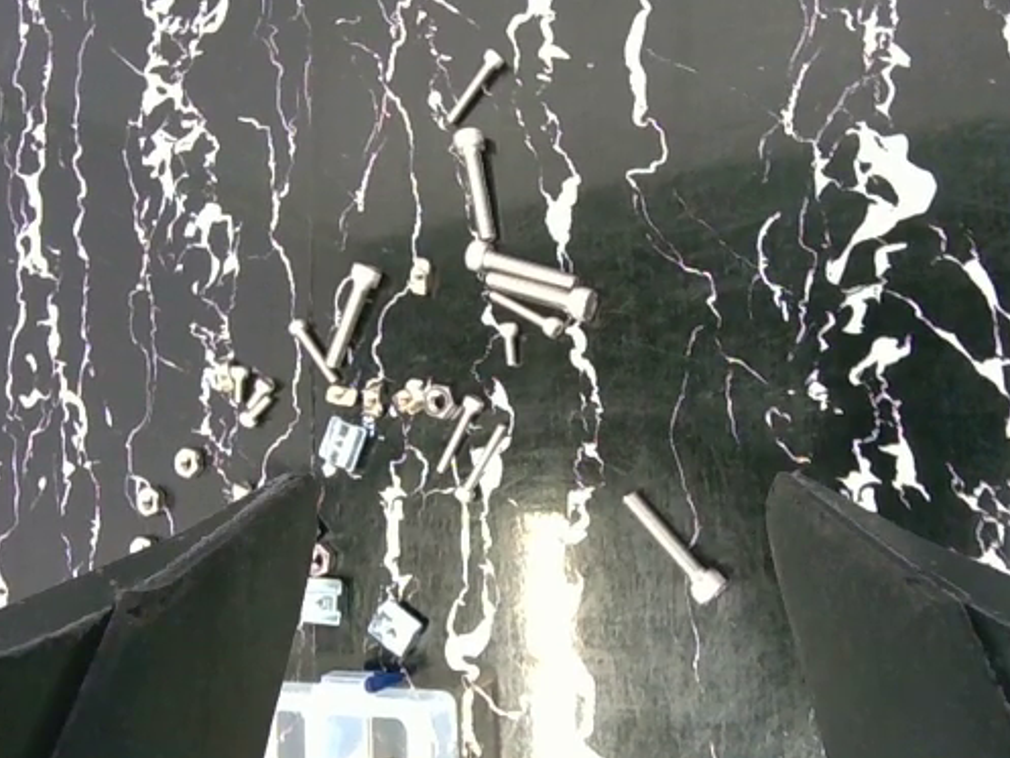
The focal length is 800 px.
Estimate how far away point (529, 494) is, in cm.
32.4
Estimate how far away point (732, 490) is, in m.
0.294
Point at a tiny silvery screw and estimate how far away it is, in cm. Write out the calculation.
Pixel: (706, 580)
Opposite edges: (624, 503), (716, 595)
Apparent size = √((716 − 624)² + (595 − 503)²) = 130 px
Actual size ≈ 4.7 cm
Depth = focal length × actual size / apparent size = 800 × 4.7 / 130 = 28.9 cm
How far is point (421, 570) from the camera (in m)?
0.339
